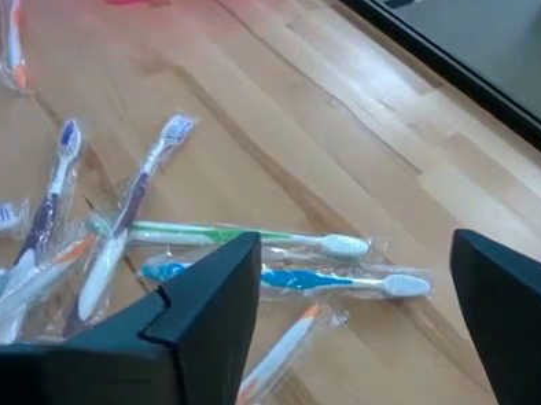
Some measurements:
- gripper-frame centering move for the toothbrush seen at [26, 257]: 18.1cm to the left and 7.6cm down
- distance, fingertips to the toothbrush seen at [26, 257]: 23.4cm
